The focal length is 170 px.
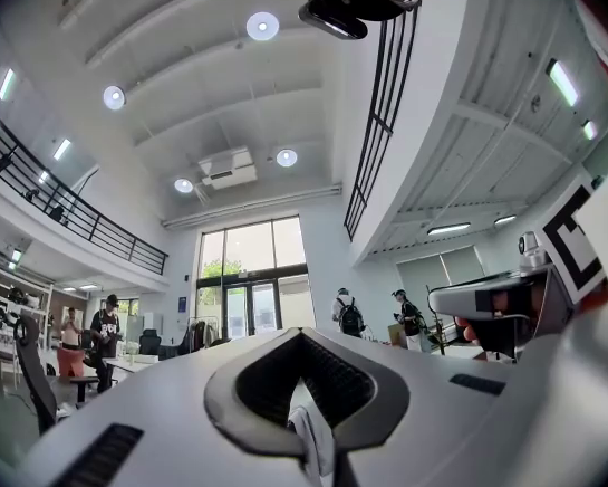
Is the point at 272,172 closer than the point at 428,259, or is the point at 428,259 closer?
the point at 428,259

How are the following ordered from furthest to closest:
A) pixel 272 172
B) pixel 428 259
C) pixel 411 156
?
1. pixel 272 172
2. pixel 428 259
3. pixel 411 156

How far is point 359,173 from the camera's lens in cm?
325.7

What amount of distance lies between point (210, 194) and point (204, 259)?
2343 millimetres

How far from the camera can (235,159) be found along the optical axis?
4154 mm

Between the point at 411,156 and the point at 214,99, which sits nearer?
the point at 411,156

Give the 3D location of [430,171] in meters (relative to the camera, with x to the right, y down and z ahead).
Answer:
(1.945, -1.105, 2.148)

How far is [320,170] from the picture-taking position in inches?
227.57

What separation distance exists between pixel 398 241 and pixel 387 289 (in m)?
1.367

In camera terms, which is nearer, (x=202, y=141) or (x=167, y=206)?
(x=202, y=141)

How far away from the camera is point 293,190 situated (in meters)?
5.534

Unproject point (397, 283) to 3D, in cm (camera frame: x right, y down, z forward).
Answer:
(268.3, 112.9, 442.2)

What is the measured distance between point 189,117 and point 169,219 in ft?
12.081

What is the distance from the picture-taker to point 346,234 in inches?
200.85

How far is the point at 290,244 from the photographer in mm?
5274

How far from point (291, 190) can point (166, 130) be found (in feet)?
14.098

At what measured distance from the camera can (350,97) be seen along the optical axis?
109.32 inches

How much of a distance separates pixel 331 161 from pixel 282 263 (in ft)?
11.219

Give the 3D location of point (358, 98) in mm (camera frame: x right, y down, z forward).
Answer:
(1042, -2699, 2510)

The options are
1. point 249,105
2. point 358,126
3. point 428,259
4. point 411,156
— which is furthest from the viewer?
point 428,259

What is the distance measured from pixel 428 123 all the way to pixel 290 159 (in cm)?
356.9

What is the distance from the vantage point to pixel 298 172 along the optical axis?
5756mm

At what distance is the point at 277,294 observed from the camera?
470.4 centimetres
